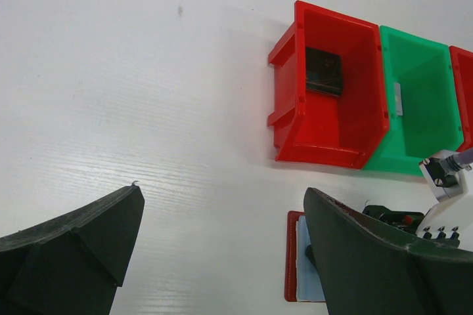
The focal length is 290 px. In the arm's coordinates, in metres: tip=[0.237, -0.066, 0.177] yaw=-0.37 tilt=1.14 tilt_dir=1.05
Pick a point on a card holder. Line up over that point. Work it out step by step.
Card holder: at (295, 262)
Going straight down, the gripper lands at: (180, 210)
Error right in the picture ≈ 0.138 m
Error up in the picture ≈ -0.059 m
Picture right, in the arm's axes = (cos(yaw), sin(yaw)) = (cos(-0.37), sin(-0.37)) = (0.932, -0.362)
Picture up, in the arm's axes = (-sin(yaw), cos(yaw)) = (0.362, 0.932)
Move = error right · picture right + error up · picture up = 0.138 · (0.932, -0.362) + (-0.059) · (0.362, 0.932) = (0.107, -0.105) m
New position = tip + move = (0.237, -0.066) + (0.107, -0.105) = (0.344, -0.171) m
Length of the move = √(0.107² + (-0.105)²) = 0.150 m
Lined up already (within 0.02 m)? 0.150 ≥ 0.02, so no
